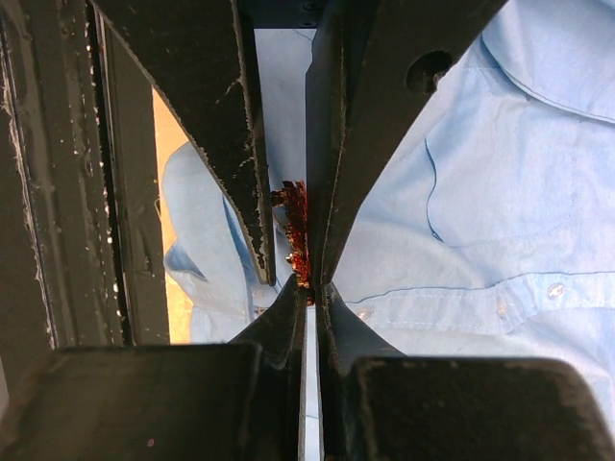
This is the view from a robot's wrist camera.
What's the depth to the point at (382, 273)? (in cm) 29.1 centimeters
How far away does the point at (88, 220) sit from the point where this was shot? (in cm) 29.9 centimeters
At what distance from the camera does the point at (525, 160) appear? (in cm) 26.6 centimeters
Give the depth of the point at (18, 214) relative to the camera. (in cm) 29.7 centimeters
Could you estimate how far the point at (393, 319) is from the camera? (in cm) 30.2 centimeters
